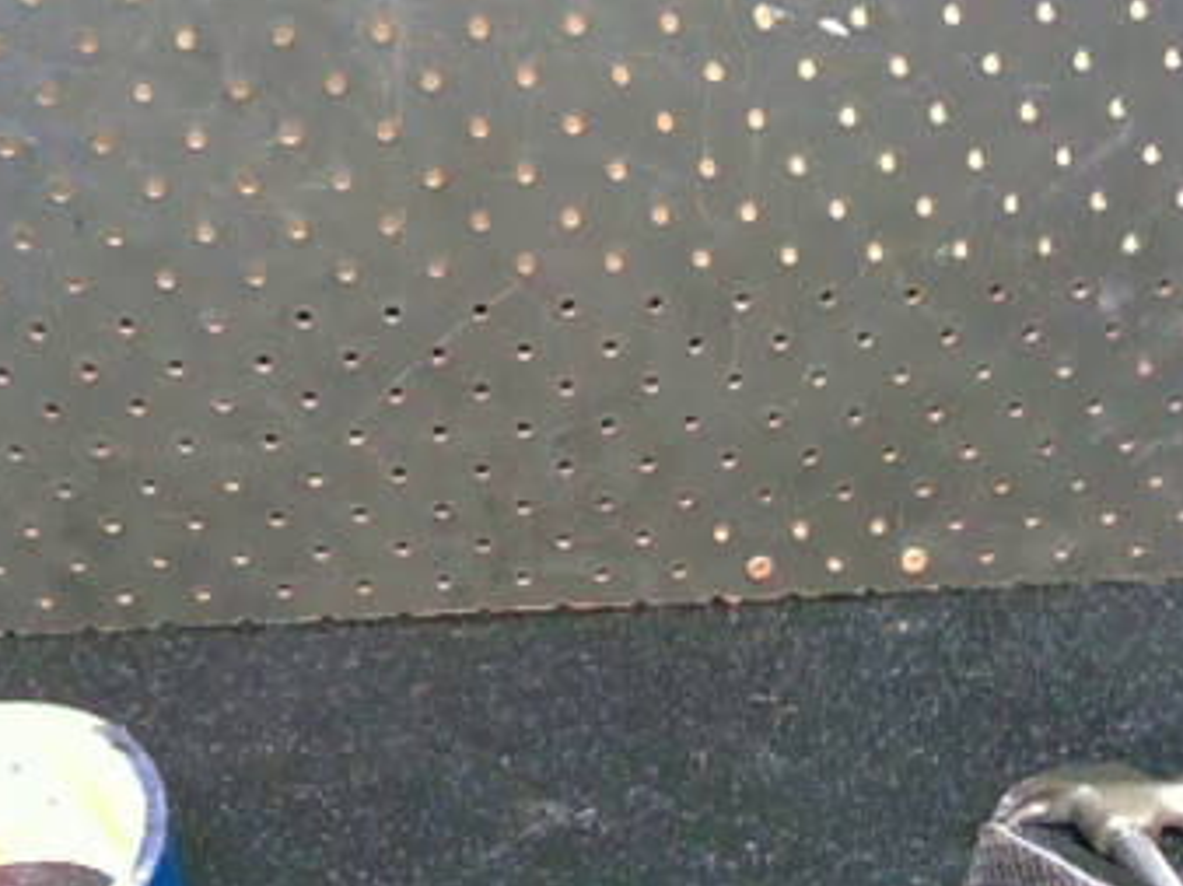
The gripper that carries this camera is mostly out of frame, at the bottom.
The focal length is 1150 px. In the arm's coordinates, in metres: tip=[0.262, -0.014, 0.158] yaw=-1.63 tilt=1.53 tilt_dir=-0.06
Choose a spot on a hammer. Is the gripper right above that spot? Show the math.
Hammer: pixel (1114, 803)
Where the gripper would land: below the image
Gap right in the image ≈ 0.167 m
Gap up in the image ≈ 0.140 m
Image right, in the arm's axes = (cos(yaw), sin(yaw)) = (cos(-1.63), sin(-1.63)) = (-0.059, -0.998)
Image up, in the arm's axes = (-sin(yaw), cos(yaw)) = (0.998, -0.059)
Move = gap right · image right + gap up · image up = 0.167 · (-0.059, -0.998) + 0.140 · (0.998, -0.059) = (0.130, -0.175) m
New position = tip + move = (0.262, -0.014) + (0.130, -0.175) = (0.392, -0.189) m
Distance to move = √(0.130² + (-0.175)²) = 0.218 m
Lined up (within 0.02 m)? 0.218 ≥ 0.02, so no
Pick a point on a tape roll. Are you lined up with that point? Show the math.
Tape roll: pixel (1, 796)
Where the gripper would land: below the image
Gap right in the image ≈ -0.111 m
Gap up in the image ≈ 0.136 m
Image right, in the arm's axes = (cos(yaw), sin(yaw)) = (cos(-1.63), sin(-1.63)) = (-0.059, -0.998)
Image up, in the arm's axes = (-sin(yaw), cos(yaw)) = (0.998, -0.059)
Move = gap right · image right + gap up · image up = -0.111 · (-0.059, -0.998) + 0.136 · (0.998, -0.059) = (0.142, 0.103) m
New position = tip + move = (0.262, -0.014) + (0.142, 0.103) = (0.404, 0.089) m
Distance to move = √(0.142² + 0.103²) = 0.175 m
Lined up (within 0.02 m)? 0.175 ≥ 0.02, so no
